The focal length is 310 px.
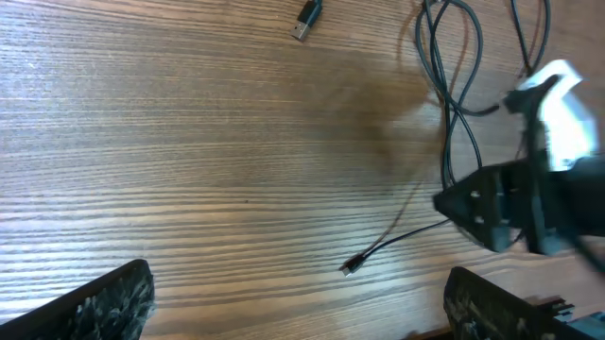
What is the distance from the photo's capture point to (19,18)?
0.187 metres

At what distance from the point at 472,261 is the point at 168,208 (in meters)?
0.381

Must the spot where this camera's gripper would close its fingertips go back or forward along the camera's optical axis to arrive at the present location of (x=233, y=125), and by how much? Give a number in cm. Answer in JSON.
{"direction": "forward", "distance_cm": 15.4}

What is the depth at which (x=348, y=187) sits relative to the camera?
30.5cm

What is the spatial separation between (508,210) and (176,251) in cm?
26.6

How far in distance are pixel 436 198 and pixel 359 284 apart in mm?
129

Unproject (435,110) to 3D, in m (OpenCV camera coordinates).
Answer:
(0.138, -0.063, 0.319)

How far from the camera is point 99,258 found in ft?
0.785

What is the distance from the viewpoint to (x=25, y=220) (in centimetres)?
21.5

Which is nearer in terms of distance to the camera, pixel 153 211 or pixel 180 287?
pixel 153 211

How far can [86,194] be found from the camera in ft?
0.736

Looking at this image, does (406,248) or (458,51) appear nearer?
(458,51)

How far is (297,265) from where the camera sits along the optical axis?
1.010ft

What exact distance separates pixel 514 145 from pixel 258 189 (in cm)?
32.4

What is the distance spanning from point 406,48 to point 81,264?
333 millimetres

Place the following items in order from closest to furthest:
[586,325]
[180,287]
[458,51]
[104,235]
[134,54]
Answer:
[134,54] → [104,235] → [180,287] → [458,51] → [586,325]

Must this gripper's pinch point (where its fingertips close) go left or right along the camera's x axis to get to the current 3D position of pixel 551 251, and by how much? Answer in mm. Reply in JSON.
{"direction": "right", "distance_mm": 175}

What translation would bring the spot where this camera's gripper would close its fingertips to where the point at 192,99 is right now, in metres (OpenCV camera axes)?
(-0.083, -0.088, 0.138)

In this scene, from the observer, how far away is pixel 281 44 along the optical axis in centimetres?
24.6

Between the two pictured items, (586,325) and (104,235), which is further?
(586,325)

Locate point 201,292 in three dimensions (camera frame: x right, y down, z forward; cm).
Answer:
(-9.2, 11.1, 27.9)

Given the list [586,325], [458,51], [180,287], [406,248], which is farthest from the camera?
[586,325]

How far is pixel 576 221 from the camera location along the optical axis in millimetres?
213

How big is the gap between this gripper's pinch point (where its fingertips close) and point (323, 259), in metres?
0.231

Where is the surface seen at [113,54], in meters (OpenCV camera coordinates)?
(-0.130, -0.080, 0.208)

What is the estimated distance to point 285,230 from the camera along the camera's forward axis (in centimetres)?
29.2

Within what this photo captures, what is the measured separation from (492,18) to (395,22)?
0.392 ft
